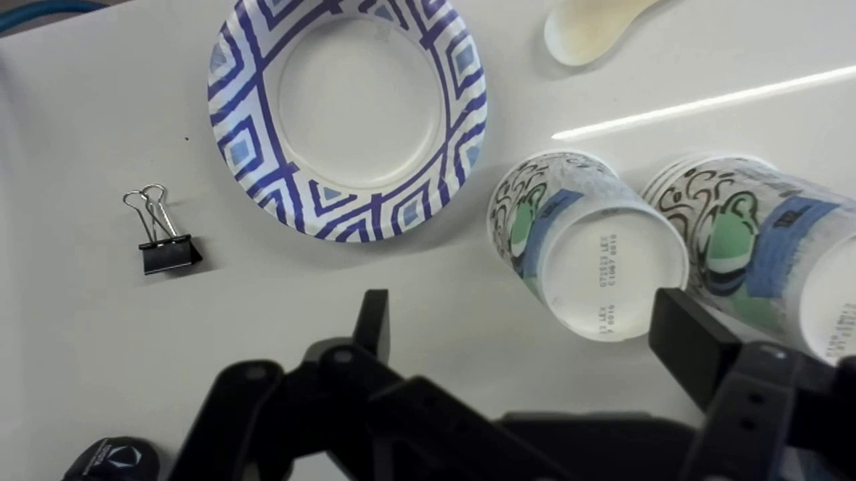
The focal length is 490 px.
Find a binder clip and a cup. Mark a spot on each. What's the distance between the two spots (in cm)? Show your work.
Binder clip: pixel (170, 252), depth ≈ 31.4 cm
Cup: pixel (765, 226), depth ≈ 20.7 cm
Offset in the image plane ≈ 30.8 cm
Depth offset = 31.4 - 20.7 = 10.7 cm
Distance = √(offset in the image plane² + depth offset²) = √(30.8² + 10.7²) = 32.6 cm
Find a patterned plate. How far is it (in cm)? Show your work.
Location: (349, 91)
Edges: (210, 120), (485, 120)
Apparent span = 485 - 210 = 275 px
True span ≈ 14.9 cm
Distance from the camera = focal length · true span / apparent span = 490 · 14.9 / 275 = 26.5 cm
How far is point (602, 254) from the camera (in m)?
0.21
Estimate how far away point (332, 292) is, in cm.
33.0
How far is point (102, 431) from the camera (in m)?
0.36
